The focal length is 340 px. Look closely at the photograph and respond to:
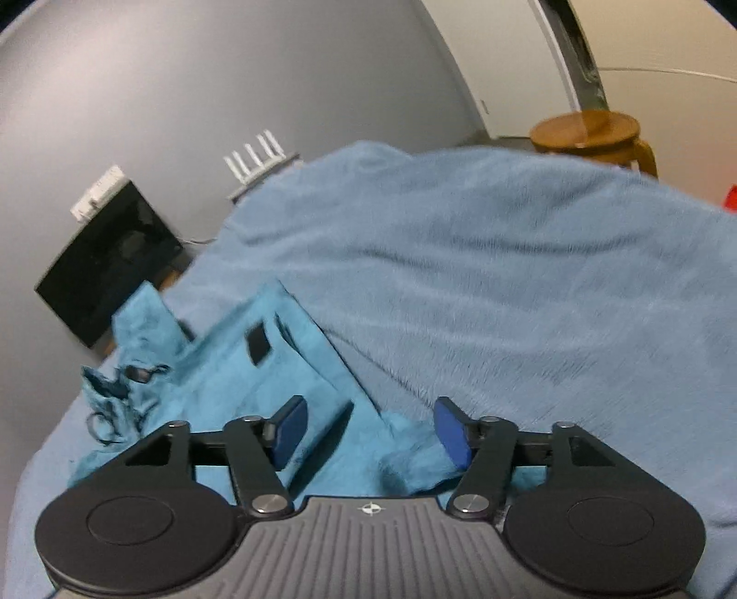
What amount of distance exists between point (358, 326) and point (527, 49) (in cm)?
248.8

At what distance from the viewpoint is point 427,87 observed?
6.977 ft

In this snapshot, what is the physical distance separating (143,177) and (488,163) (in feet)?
6.544

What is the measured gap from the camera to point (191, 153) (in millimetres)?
1584

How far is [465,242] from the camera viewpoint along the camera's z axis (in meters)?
0.246

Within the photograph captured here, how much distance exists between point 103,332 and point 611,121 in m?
2.517

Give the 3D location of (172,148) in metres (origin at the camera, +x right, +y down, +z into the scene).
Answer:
(-1.176, -1.008, 1.519)

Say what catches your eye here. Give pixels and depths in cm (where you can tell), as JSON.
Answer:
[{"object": "hoodie", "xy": [258, 369]}, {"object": "wooden stool", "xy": [594, 134], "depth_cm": 75.2}]

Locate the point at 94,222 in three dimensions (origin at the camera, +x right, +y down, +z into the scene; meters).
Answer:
(-1.490, -0.531, 1.283)

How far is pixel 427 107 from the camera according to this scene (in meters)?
2.187

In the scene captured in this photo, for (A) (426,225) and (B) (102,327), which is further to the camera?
(B) (102,327)

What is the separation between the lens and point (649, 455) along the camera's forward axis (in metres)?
0.110

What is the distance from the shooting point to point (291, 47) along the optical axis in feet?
5.250

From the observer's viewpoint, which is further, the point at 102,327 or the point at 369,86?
the point at 369,86

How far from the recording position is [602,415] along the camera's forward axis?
13.2 cm

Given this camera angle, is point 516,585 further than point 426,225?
No

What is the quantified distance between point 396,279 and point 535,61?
242.8 cm

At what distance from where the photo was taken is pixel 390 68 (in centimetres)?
194.7
